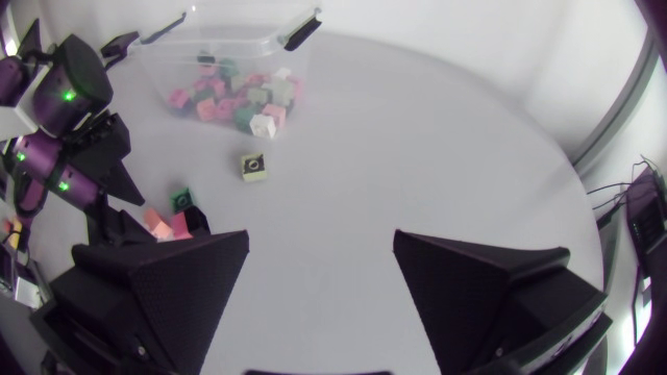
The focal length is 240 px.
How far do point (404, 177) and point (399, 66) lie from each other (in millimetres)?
326

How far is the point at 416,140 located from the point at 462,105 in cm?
18.9

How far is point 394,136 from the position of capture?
1.230ft

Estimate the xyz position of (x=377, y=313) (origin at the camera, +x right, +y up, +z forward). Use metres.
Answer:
(0.060, -0.154, 0.230)

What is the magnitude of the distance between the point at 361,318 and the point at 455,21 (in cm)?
67.8

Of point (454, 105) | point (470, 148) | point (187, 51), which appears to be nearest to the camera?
point (187, 51)

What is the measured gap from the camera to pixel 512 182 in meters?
0.336

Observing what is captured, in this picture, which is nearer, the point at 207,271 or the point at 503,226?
the point at 207,271

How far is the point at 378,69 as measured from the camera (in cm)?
49.2

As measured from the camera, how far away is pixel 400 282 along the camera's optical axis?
0.818 feet

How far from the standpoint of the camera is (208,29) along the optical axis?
1.204ft

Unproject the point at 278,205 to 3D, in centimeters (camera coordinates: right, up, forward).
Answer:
(-5.8, -3.9, 30.1)

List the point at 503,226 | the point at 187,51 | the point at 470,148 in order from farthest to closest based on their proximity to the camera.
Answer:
the point at 470,148 → the point at 503,226 → the point at 187,51

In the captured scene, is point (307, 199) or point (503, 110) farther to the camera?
point (503, 110)

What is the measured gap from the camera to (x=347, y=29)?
58.4cm

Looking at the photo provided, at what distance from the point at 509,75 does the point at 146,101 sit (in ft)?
3.226

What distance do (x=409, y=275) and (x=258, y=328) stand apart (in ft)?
0.673

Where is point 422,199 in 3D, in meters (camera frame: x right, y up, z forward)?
(0.139, -0.034, 0.313)

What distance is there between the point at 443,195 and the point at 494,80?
0.513m

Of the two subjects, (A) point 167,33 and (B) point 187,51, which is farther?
(A) point 167,33

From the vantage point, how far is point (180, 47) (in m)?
0.215

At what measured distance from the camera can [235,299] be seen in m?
0.232

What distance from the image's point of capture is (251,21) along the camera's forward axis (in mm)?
342
